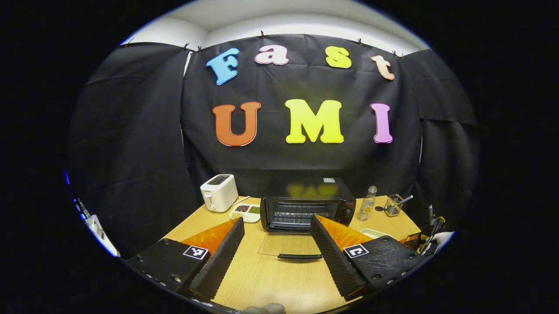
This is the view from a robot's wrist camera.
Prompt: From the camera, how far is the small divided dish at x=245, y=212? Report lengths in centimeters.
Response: approx. 61.0 centimeters

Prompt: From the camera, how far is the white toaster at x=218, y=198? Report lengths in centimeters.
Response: approx. 59.1 centimeters

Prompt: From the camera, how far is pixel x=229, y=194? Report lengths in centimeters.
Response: approx. 67.5 centimeters

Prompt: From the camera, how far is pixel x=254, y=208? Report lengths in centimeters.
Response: approx. 64.5 centimeters

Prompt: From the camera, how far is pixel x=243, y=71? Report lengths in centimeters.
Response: approx. 72.4 centimeters

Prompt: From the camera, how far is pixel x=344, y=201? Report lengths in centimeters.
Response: approx. 39.8 centimeters

